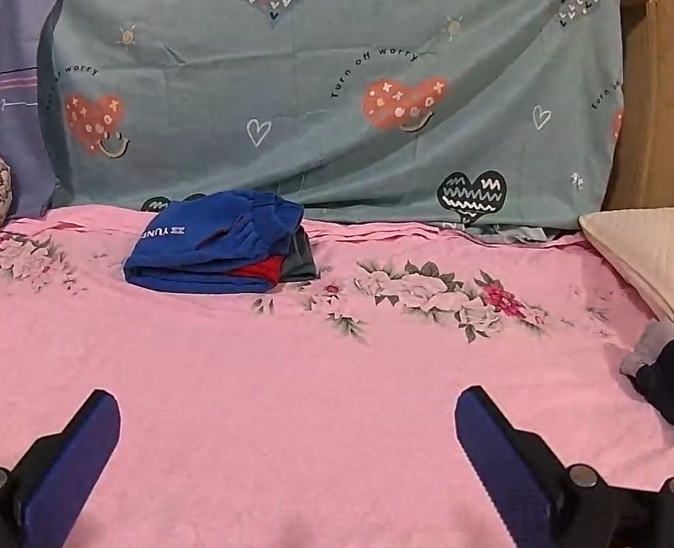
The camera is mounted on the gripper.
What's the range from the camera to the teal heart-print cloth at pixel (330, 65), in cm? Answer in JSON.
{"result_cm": 65.0}
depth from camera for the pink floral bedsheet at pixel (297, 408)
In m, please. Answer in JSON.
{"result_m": 0.347}
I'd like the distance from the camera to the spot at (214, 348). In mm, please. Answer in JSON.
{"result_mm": 412}
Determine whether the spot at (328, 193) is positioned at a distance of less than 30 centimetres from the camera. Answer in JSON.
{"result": false}
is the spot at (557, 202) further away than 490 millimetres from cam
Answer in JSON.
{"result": true}
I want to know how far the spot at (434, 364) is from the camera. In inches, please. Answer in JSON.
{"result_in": 16.5}
